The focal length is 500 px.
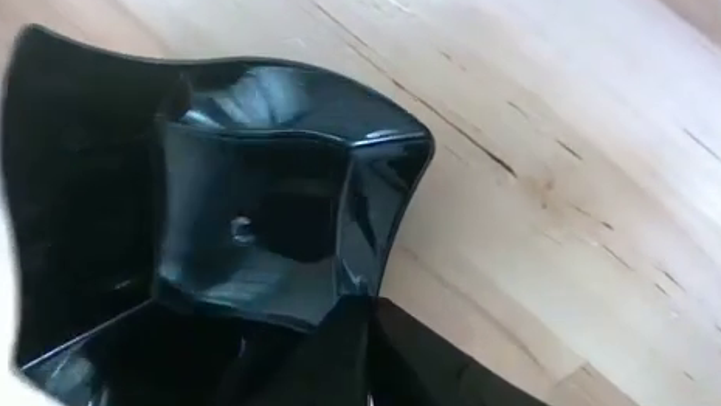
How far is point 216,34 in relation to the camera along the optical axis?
130 mm

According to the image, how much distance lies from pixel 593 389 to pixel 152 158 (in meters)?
0.128

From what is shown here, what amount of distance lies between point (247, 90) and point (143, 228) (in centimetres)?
4.4

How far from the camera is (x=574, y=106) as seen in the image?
12.2 centimetres

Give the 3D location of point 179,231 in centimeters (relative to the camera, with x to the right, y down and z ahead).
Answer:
(-4.5, 0.7, 11.9)

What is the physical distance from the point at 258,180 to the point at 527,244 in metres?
0.069

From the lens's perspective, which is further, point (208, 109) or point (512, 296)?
point (512, 296)

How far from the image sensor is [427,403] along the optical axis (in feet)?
0.211

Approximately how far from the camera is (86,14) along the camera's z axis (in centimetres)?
13.3

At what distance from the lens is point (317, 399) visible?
0.201 ft

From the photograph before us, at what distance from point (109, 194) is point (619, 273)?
129 mm

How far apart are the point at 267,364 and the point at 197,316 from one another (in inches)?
0.85

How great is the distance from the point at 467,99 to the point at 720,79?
0.174 ft

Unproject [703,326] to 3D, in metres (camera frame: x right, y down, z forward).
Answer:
(0.084, 0.030, 0.128)

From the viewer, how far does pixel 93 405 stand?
124 mm

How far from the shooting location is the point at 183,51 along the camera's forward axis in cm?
13.2

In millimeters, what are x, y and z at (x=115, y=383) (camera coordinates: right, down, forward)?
(-64, 47, 123)

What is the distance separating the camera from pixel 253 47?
0.129 meters

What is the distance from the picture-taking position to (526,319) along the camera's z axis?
0.439ft
